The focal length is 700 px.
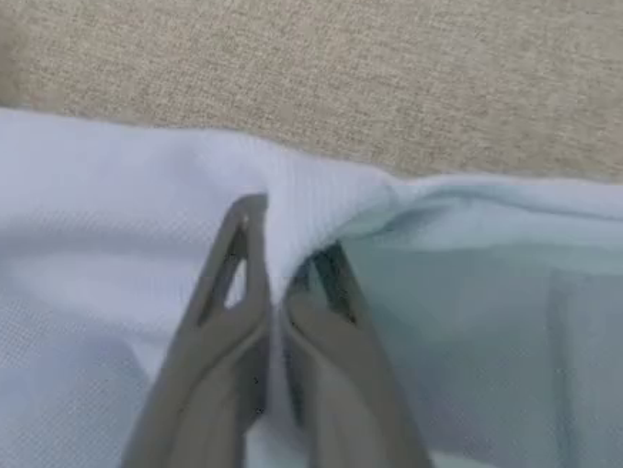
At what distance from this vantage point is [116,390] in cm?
13.7

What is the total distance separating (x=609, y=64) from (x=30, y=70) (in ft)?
0.531

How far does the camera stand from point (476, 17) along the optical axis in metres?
0.191

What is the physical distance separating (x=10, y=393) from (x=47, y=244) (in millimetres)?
30

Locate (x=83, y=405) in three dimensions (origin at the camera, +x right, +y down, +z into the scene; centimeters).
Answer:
(-4.3, 3.2, 13.7)

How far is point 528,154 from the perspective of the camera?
176 millimetres

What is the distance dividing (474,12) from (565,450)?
11.3 centimetres

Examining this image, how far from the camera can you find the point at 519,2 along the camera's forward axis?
19.2 centimetres

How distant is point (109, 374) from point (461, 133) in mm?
102

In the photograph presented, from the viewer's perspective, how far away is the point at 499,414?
0.469ft

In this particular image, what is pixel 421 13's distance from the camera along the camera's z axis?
19.3 centimetres

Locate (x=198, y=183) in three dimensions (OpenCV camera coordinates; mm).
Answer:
(-20, -9, 123)

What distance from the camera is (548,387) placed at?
144 mm

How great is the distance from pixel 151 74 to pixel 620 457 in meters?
0.145

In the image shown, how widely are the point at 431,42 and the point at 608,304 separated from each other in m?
0.084

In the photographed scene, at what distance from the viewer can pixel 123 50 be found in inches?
7.84

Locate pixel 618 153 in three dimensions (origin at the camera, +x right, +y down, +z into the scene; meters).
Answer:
(0.075, -0.020, 0.174)

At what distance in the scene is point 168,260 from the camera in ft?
0.417
